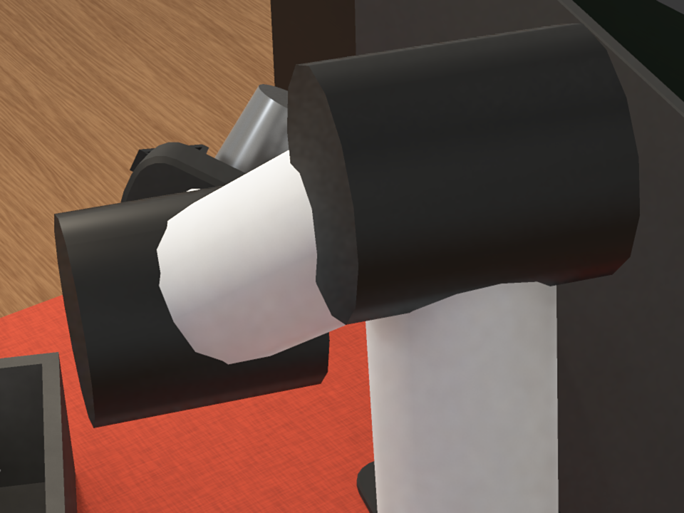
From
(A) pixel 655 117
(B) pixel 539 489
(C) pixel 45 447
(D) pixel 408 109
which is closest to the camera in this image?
(D) pixel 408 109

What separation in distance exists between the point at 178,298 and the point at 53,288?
253.5cm

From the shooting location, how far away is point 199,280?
0.766 meters

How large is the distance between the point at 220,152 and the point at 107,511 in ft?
1.348

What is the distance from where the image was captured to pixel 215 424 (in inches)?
58.22

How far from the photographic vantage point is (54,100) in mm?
3876

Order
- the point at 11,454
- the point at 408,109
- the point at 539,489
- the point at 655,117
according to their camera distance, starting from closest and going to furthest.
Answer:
the point at 408,109, the point at 539,489, the point at 655,117, the point at 11,454

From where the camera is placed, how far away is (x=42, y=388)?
136.5 cm

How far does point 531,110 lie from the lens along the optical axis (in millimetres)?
649

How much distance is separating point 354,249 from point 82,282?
0.609 ft

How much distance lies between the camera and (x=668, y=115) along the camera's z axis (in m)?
0.941

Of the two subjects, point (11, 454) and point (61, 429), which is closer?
point (61, 429)

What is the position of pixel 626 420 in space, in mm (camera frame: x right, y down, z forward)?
(173, 99, 1076)

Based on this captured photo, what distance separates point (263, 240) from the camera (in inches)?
28.63

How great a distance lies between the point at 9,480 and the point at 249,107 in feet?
1.539

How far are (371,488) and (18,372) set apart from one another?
28.9 cm

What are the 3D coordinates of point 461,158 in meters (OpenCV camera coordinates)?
(0.043, -0.035, 0.641)

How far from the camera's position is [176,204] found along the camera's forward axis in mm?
818

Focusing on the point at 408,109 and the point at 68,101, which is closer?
the point at 408,109

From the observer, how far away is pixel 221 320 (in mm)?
769

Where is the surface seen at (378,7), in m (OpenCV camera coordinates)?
(0.028, -0.191, 1.360)

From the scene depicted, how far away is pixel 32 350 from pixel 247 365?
2.615 ft
